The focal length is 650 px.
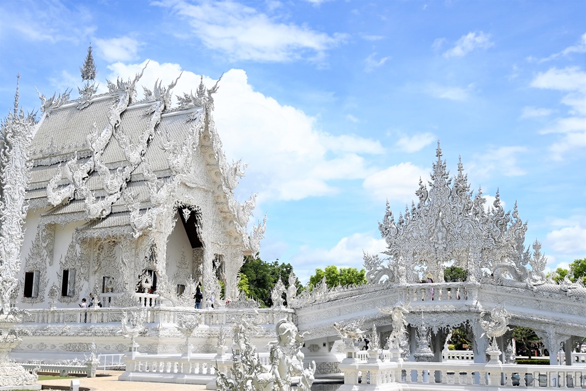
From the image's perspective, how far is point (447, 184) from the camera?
17422mm

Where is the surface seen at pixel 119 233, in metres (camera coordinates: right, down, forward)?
(-5.34, 1.15, 19.95)

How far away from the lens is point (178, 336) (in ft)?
57.3

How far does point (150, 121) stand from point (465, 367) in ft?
50.5

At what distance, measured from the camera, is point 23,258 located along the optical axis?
2261 cm

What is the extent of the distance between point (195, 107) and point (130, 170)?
3.16 meters

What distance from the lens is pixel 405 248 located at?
17.5 m

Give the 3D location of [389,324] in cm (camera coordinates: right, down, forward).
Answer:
(240, 319, 1606)

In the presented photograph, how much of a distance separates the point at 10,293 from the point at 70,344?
8087 millimetres

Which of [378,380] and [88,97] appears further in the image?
[88,97]

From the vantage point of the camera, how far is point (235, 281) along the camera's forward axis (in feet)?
75.5

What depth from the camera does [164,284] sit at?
19594 mm

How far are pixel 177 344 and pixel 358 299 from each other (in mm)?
5074

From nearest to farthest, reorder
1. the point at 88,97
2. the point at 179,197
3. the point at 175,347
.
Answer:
the point at 175,347, the point at 179,197, the point at 88,97

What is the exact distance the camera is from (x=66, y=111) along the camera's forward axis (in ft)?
87.9

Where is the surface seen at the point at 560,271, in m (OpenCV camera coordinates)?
(13.86, 3.95, 33.66)

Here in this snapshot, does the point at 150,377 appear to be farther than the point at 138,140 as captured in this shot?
No

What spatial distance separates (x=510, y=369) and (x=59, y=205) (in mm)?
16368

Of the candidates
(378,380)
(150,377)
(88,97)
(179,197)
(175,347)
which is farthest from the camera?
(88,97)

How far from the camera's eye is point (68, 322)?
19031mm

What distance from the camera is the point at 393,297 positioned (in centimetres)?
1598

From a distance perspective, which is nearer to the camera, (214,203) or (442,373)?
(442,373)

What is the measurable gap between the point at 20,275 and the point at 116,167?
4976mm
